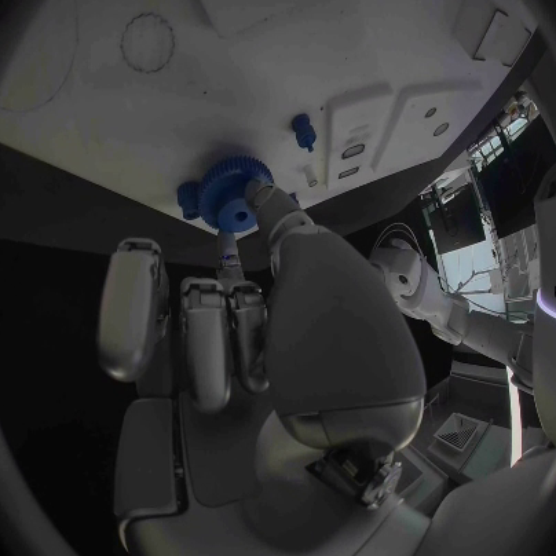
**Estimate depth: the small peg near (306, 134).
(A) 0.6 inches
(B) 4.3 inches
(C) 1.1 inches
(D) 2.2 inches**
B

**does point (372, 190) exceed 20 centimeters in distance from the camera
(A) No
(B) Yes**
B

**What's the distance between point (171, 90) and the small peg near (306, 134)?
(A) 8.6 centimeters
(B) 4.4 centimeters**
A

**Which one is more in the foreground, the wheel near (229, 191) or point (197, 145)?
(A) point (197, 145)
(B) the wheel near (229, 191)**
A

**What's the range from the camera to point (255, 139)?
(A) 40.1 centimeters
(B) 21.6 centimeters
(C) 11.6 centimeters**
C

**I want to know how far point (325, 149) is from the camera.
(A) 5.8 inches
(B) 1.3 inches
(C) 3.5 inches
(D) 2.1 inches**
A

